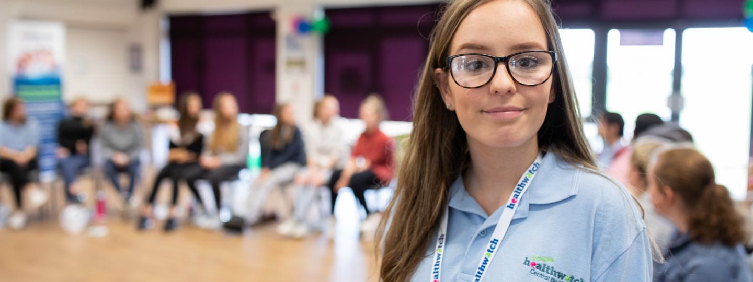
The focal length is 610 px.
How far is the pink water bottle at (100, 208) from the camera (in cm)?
588.3
